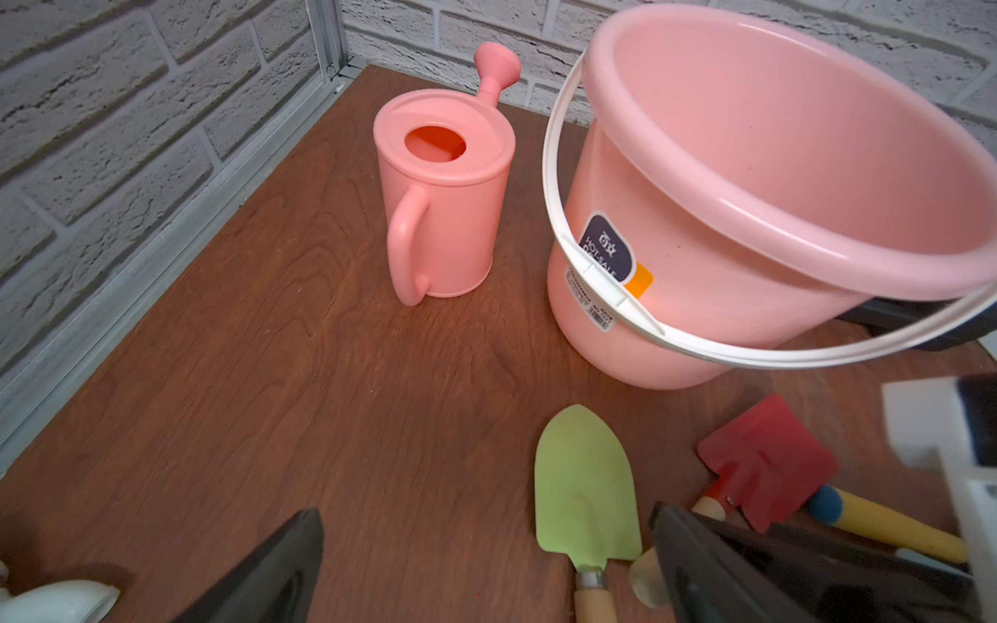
(1) The matte green trowel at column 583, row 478: left or right of the hand?
Solution: right
(2) Please say whether the pink watering can at column 444, row 139 lies to the right of the robot's hand.
Solution: No
(3) Looking at the image, is the pink bucket at column 780, row 191 situated on the gripper's left or right?
Solution: right
(4) Using the camera on the wrist, should the hand be nudged up or down to point right at the pink watering can at column 444, row 139?
Solution: up
